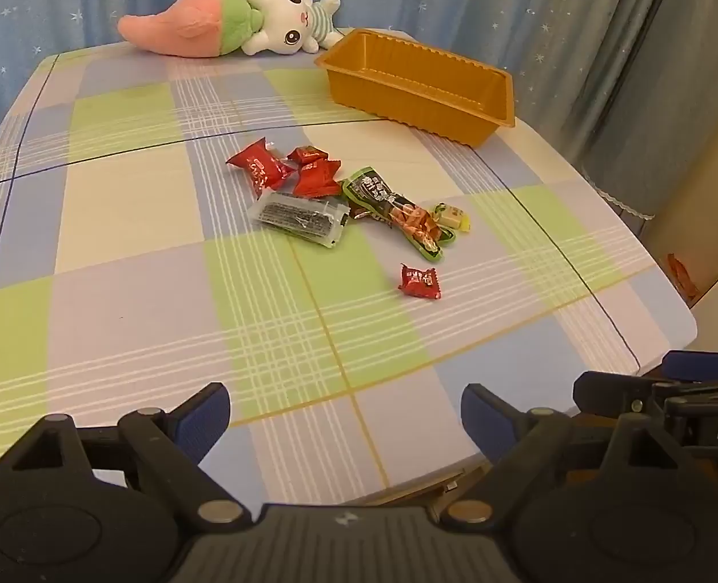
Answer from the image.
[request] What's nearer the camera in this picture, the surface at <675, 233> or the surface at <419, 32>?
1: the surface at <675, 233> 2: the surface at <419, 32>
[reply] 2
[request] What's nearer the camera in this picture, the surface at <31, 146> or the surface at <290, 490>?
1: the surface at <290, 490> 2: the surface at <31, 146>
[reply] 1
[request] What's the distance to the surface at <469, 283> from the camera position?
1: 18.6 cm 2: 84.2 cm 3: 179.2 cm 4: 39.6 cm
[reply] 4
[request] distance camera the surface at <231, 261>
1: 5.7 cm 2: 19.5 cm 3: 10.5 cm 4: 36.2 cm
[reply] 4
